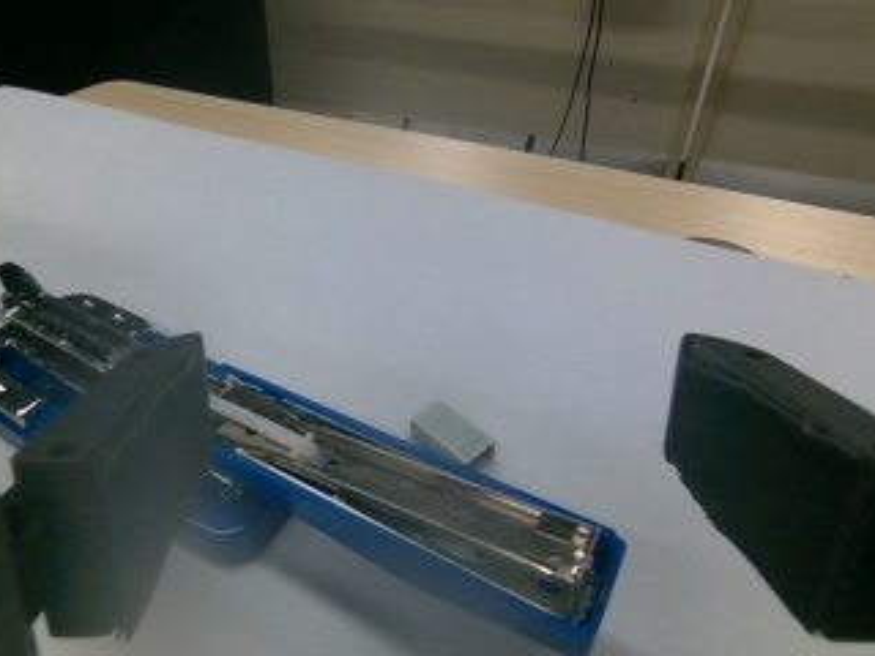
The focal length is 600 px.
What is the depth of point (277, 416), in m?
0.152
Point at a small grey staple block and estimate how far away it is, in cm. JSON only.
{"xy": [452, 433], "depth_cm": 17.7}
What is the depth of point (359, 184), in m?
0.320
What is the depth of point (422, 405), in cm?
19.6
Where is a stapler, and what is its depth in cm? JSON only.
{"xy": [354, 479], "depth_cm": 13.6}
